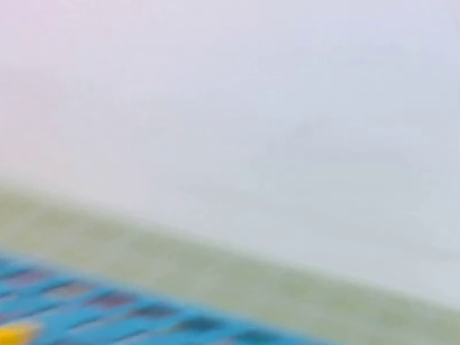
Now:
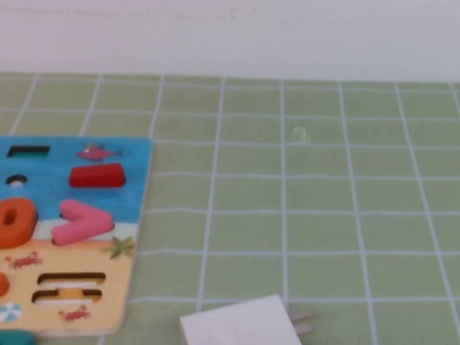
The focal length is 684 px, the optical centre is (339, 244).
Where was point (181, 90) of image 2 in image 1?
[392, 307]
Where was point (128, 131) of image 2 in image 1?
[341, 336]
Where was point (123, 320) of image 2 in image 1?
out of view
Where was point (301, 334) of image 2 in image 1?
out of view
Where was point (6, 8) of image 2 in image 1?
[275, 210]
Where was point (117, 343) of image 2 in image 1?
out of view
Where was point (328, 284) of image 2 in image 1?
out of view
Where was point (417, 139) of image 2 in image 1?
out of view
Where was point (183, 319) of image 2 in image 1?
out of view
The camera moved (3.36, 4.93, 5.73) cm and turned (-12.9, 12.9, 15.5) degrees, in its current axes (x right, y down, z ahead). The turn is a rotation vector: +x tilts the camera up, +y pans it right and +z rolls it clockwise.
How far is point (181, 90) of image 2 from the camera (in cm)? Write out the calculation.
Match in image 1: (392, 307)
Lens distortion: small
Without the rotation = (392, 307) rotated by (12.9, -12.9, -15.5) degrees = (232, 158)
Disparity in y = 158 − 90 = 68 px
Pixels from centre = 158 − 244 = -86 px
Depth = (focal length × move down − pixels from centre × move ahead) ÷ disparity = (684 × 4.93 − (-86) × 5.73) ÷ 68 = (3372.12 − (-492.78)) ÷ 68 = 3864.9 ÷ 68 = 56.8 cm
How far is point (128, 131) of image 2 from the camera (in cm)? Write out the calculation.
Match in image 1: (341, 336)
Lens distortion: small
Without the rotation = (341, 336) rotated by (12.9, -12.9, -15.5) degrees = (190, 200)
Disparity in y = 200 − 131 = 69 px
Pixels from centre = 200 − 244 = -44 px
Depth = (focal length × move down − pixels from centre × move ahead) ÷ disparity = (684 × 4.93 − (-44) × 5.73) ÷ 69 = (3372.12 − (-252.12)) ÷ 69 = 3624.24 ÷ 69 = 52.5 cm
